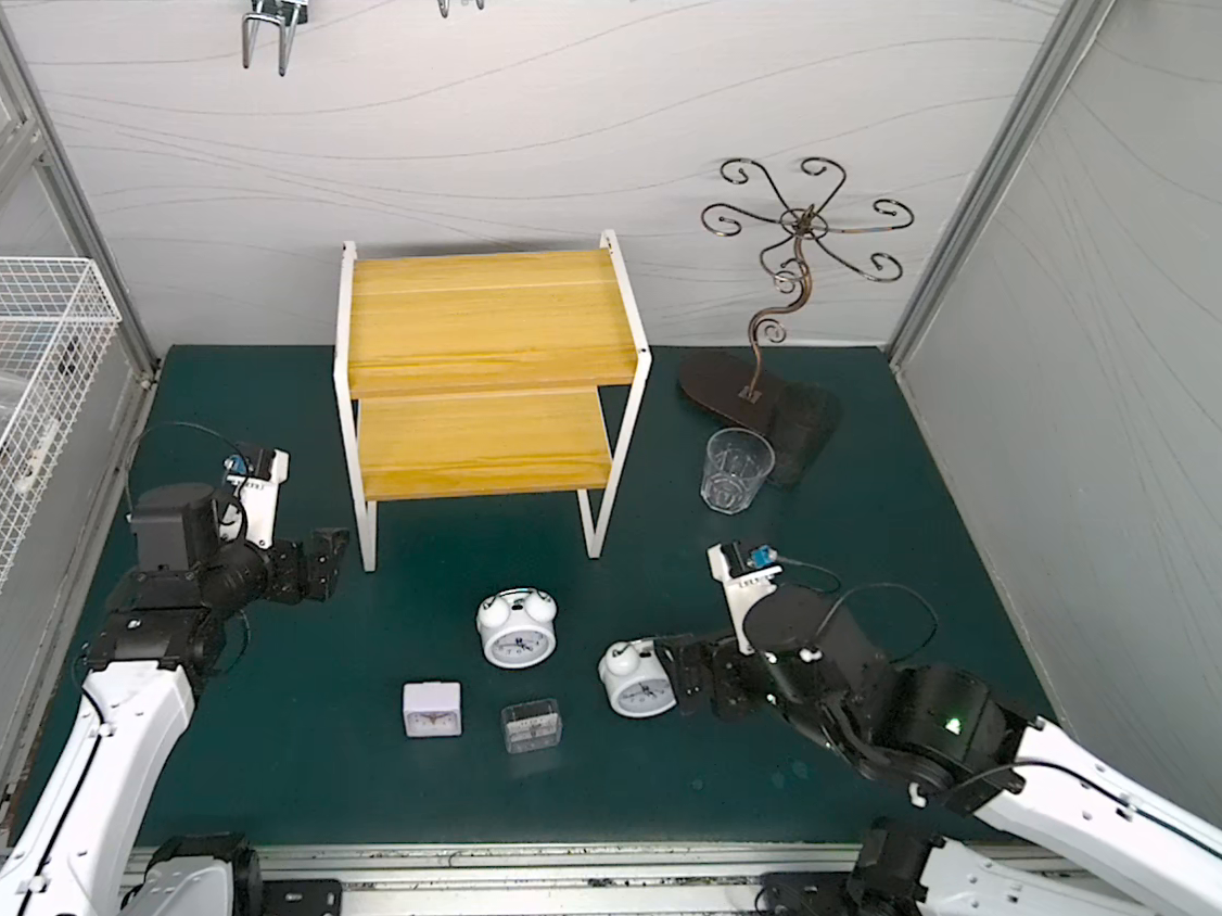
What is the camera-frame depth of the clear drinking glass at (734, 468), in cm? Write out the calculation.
Physical size: about 11.7 cm
Edges: (719, 510), (750, 427)
Size in pixels = sqrt((750 - 719)^2 + (510 - 427)^2) = 89 px
Focal length: about 790 px
Distance from the camera = focal length * physical size / size in pixels = 790 * 11.7 / 89 = 103.9 cm
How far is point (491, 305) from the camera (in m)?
0.822
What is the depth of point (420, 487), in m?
0.885
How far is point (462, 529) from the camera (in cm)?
103.2
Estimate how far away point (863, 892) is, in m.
0.673
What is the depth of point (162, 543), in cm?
60.5
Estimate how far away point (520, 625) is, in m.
0.857
